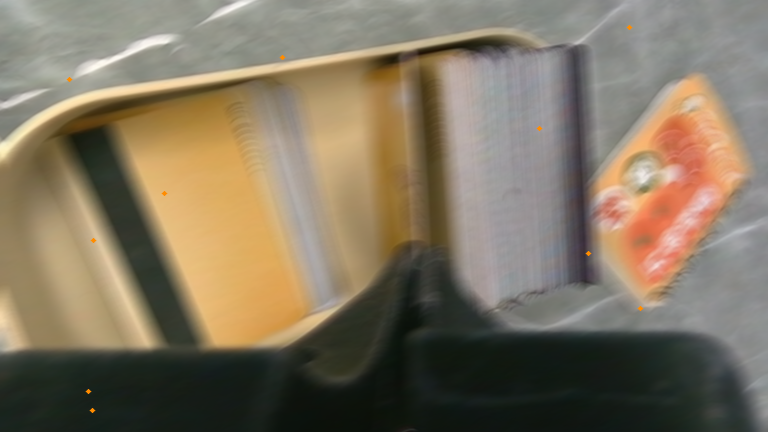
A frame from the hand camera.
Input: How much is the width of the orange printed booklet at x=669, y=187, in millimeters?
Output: 110 mm
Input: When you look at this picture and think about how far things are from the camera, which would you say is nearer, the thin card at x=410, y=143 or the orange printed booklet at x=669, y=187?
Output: the thin card
